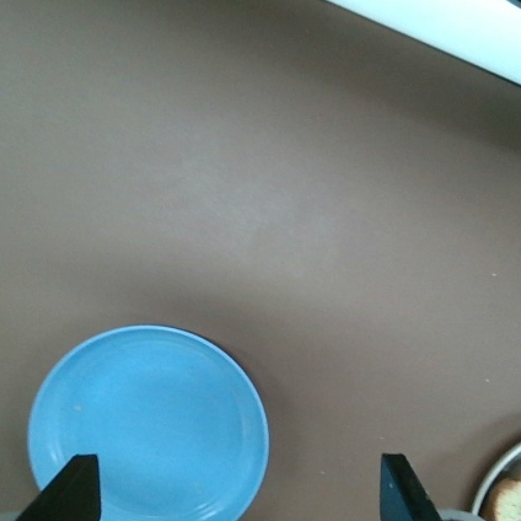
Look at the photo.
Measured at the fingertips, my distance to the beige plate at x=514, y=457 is thirty-seven centimetres.
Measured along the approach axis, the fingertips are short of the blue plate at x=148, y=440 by twenty-four centimetres.
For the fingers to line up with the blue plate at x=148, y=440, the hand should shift ten centimetres left.
